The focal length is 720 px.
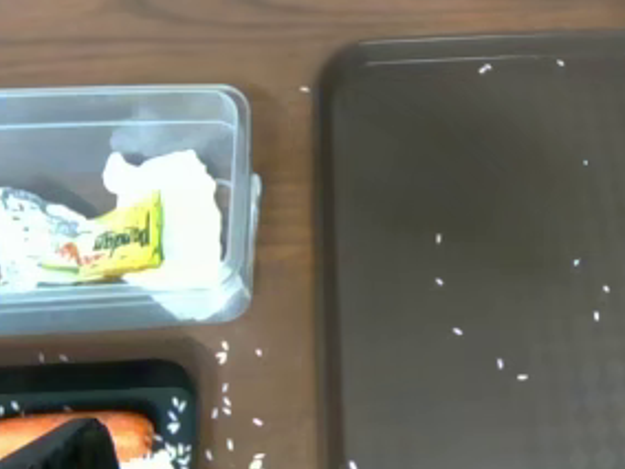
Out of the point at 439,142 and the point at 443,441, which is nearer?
the point at 443,441

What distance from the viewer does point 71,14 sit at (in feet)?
2.000

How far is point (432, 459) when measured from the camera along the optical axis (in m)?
0.444

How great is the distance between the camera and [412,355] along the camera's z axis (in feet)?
1.541

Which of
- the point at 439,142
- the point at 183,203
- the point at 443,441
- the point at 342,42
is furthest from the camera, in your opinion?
the point at 342,42

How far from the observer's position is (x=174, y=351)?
0.492 metres

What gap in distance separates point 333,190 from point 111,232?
0.493 feet

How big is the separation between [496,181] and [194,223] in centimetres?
21.3

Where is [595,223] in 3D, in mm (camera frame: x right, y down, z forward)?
(203, -7, 490)

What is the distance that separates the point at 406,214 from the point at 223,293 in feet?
0.465

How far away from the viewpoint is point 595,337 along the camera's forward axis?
0.459 m

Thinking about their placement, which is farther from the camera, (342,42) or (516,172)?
(342,42)

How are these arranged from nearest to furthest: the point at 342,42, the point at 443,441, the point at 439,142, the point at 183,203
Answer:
the point at 443,441, the point at 183,203, the point at 439,142, the point at 342,42

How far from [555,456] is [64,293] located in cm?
30.4

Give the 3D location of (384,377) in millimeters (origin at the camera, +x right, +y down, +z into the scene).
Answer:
(47, 92, 467)

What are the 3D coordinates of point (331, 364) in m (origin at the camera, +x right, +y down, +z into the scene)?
(0.014, 0.084, 0.474)

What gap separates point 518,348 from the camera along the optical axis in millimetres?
463

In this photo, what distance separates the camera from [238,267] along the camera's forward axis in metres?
0.411

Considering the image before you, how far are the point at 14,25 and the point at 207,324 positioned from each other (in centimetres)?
30.6

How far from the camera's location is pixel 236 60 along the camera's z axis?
0.577 m

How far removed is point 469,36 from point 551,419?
0.994 feet

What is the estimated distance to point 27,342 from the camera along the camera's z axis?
0.505 meters
